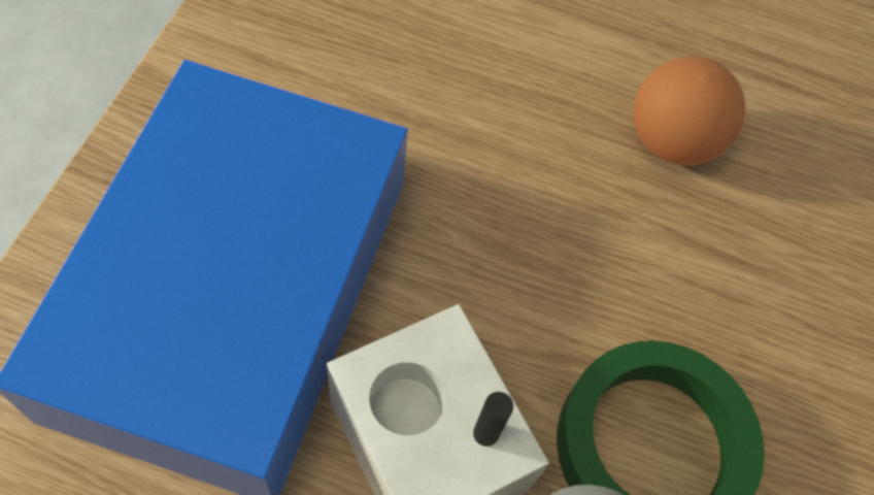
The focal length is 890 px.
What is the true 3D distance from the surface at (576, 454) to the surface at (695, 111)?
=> Approximately 8 in.
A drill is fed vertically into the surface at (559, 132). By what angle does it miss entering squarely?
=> Approximately 0°.
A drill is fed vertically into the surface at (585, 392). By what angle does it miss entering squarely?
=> Approximately 0°.
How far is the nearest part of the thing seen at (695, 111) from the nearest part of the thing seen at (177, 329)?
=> Approximately 6 in.
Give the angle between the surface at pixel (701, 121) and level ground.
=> Approximately 48°.
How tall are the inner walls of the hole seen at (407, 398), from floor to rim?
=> Approximately 1 in.
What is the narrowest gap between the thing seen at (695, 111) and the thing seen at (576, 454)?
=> Approximately 5 in.
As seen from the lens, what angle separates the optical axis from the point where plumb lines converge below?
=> Approximately 28°.
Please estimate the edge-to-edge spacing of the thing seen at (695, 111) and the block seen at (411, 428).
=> Approximately 7 in.
